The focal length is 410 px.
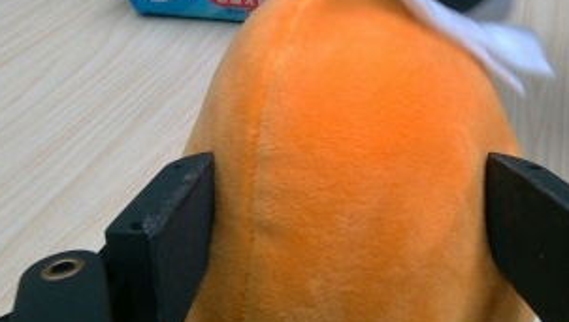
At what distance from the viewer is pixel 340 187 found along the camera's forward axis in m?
0.079

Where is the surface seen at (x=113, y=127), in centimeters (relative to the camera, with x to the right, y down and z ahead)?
(-9.8, -2.0, 24.2)

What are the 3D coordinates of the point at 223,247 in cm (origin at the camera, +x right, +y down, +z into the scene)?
(-1.2, 1.7, 8.4)

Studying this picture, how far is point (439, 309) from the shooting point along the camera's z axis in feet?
0.257

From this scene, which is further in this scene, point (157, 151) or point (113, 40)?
point (113, 40)

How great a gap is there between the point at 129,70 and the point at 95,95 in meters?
0.029

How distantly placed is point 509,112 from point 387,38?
0.632 feet

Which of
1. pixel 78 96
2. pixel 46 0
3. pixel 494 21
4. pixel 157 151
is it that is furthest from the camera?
pixel 46 0

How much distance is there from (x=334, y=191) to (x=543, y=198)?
0.038 metres

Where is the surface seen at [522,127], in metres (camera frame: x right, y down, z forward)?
(0.143, -0.020, 0.234)

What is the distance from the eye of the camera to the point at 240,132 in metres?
0.085

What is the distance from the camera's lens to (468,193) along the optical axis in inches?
3.29

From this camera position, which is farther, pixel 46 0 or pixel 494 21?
pixel 46 0

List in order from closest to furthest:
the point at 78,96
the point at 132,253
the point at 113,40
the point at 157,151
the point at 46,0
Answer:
the point at 132,253, the point at 157,151, the point at 78,96, the point at 113,40, the point at 46,0

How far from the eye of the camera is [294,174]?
8.1 cm

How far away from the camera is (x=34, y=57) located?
288mm

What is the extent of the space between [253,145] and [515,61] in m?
0.087

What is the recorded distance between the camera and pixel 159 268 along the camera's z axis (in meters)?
0.065

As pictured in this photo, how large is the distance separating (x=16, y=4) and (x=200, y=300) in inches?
13.87

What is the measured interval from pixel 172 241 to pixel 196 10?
0.269 metres

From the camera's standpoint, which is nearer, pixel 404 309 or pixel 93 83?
pixel 404 309

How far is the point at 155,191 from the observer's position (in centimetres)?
7.5

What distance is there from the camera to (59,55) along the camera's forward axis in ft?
0.948
